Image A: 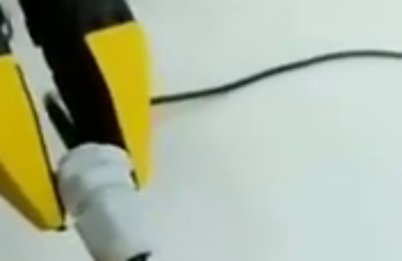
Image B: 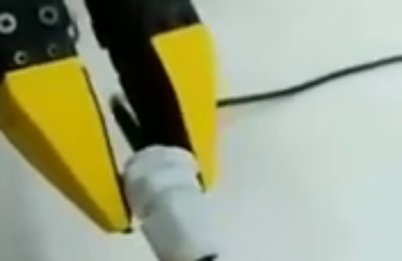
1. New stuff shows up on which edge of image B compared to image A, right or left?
left
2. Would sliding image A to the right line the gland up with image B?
yes
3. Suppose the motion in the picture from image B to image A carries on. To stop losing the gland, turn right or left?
left
